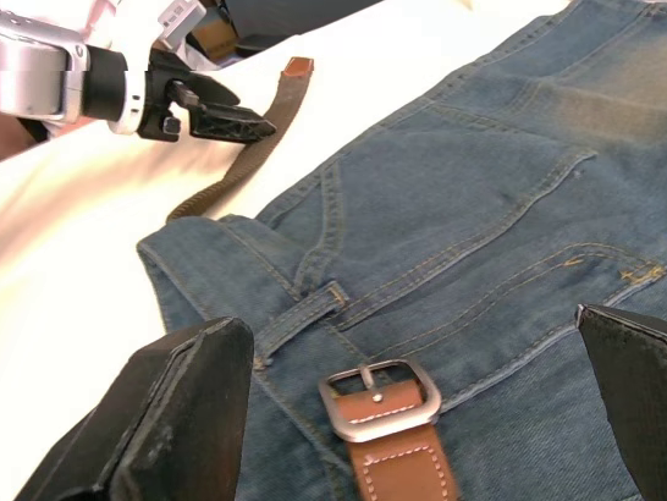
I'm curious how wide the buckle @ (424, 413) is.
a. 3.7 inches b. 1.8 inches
b
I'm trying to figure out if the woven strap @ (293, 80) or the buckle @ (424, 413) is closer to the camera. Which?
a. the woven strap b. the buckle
b
